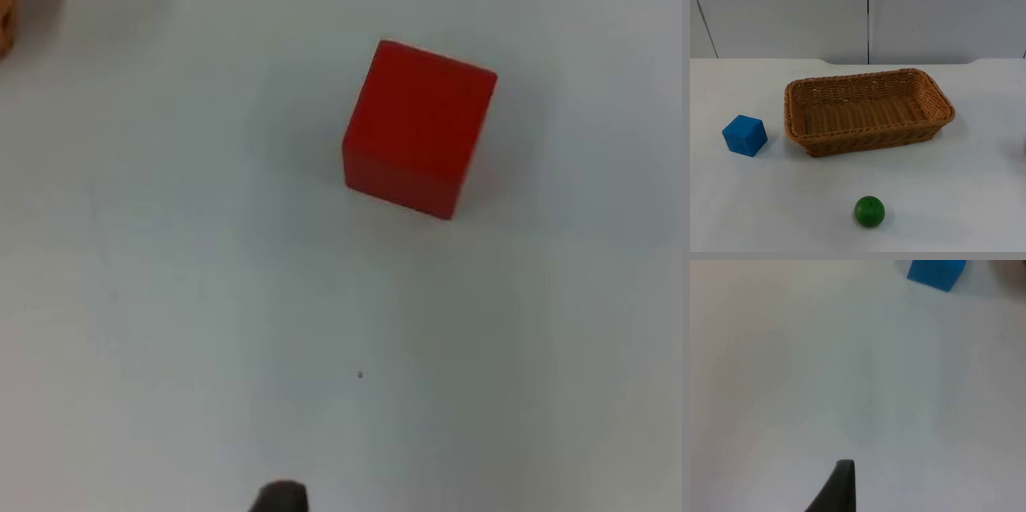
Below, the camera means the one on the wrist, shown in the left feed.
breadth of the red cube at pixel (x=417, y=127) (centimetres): 5.0
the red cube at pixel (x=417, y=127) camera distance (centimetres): 32.2
